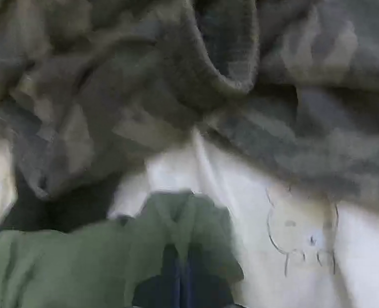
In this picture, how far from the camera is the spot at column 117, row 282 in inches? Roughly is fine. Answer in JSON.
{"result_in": 5}
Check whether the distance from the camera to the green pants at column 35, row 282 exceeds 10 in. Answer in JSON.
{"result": false}
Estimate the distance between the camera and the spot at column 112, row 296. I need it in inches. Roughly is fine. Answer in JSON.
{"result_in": 5}
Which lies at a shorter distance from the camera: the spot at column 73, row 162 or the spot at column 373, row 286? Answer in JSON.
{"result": "spot at column 373, row 286"}
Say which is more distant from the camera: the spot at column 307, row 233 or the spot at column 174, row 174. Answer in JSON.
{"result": "spot at column 174, row 174"}
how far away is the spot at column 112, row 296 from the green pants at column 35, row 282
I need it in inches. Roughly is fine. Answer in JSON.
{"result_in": 2}
